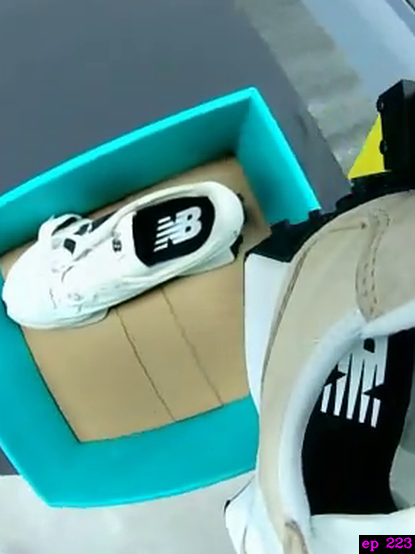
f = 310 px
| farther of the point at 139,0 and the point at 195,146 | the point at 139,0 |
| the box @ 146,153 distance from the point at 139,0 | 350 millimetres |
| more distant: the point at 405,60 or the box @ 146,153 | the point at 405,60 |
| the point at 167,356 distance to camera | 362 millimetres |
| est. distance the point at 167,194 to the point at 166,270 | 68 millimetres |
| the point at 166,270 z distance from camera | 263 millimetres |
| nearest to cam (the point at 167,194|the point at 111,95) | the point at 167,194 |
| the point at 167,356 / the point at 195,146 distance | 240 millimetres |
